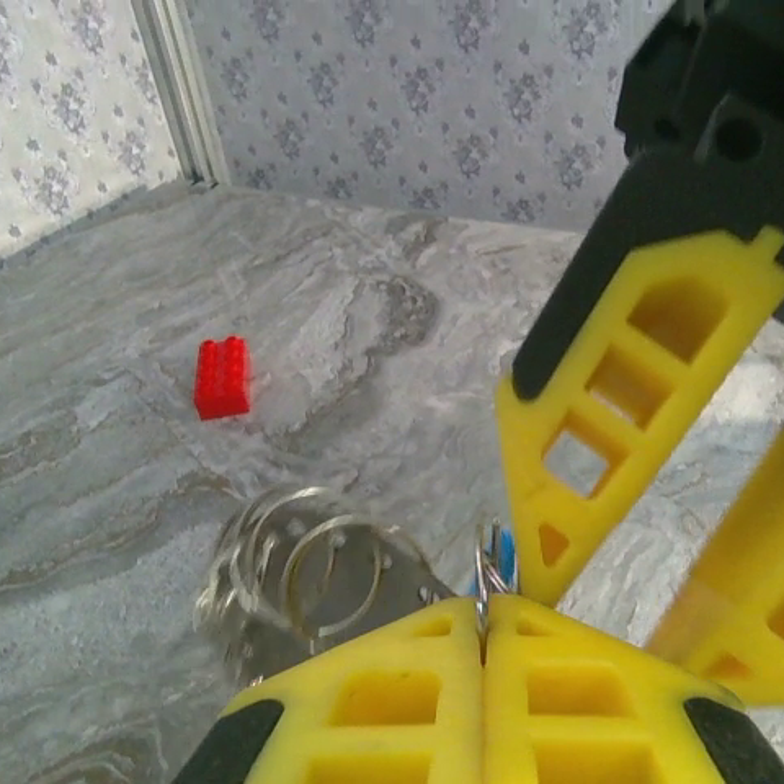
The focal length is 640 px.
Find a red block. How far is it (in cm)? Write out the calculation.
Position in the image: (221, 384)
Endpoints: (196, 378), (247, 378)
Size in pixels = 247 − 196 = 51 px
Physical size ≈ 3.4 cm
Distance = focal length × physical size / size in pixels = 640 × 3.4 / 51 = 42.7 cm
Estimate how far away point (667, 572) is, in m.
0.323
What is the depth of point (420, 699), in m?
0.072
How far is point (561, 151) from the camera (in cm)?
66.5
